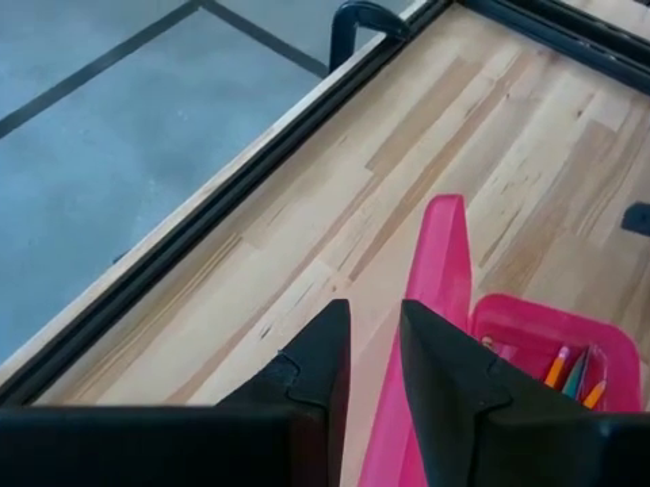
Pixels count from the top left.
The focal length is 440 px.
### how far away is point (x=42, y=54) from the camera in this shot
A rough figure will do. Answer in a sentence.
The camera is 190 cm from point (x=42, y=54).

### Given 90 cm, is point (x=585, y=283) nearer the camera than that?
Yes

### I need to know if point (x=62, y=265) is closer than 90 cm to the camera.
No

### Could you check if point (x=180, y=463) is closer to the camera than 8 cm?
Yes

